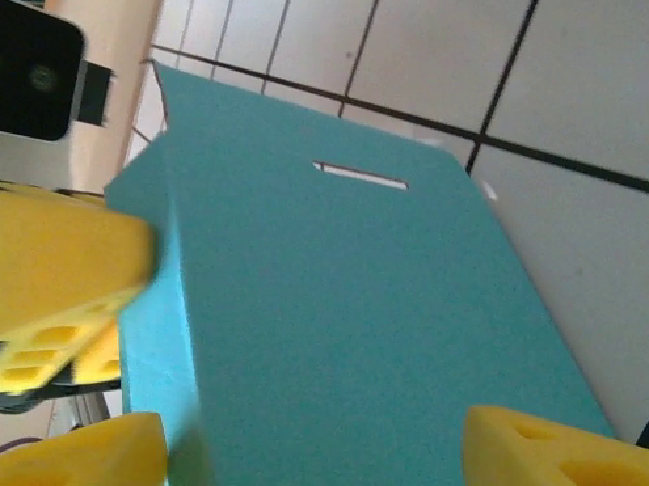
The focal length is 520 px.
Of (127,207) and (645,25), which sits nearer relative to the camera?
(127,207)

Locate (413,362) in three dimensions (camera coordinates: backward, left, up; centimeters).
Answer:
(-12.0, -2.0, -2.7)

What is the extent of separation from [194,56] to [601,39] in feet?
1.278

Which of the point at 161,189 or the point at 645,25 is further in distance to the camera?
the point at 645,25

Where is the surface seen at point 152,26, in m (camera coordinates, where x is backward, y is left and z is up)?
(-0.628, 0.212, 0.267)

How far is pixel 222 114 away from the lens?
0.458ft

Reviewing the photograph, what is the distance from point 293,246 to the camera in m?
0.119

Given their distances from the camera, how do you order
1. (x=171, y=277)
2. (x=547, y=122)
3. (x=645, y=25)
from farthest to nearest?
(x=547, y=122) > (x=645, y=25) > (x=171, y=277)

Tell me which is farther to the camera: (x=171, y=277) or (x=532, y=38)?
(x=532, y=38)

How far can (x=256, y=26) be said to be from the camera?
0.388m

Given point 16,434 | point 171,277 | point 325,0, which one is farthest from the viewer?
point 16,434

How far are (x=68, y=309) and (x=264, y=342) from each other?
0.137 ft

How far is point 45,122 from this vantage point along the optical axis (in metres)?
0.169

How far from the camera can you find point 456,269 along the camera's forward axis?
15.6 centimetres

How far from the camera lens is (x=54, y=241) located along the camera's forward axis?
0.104 m

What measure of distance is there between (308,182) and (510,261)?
86 mm

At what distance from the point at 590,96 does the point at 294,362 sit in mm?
146

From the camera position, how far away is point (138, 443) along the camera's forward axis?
0.079m

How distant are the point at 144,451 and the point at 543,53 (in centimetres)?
19.1

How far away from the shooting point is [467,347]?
0.445ft

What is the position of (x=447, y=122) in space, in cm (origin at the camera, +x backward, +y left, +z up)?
(-23.0, -5.4, 5.3)

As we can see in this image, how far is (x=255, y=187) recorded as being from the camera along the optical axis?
4.93 inches

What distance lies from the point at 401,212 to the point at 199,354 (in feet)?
0.272
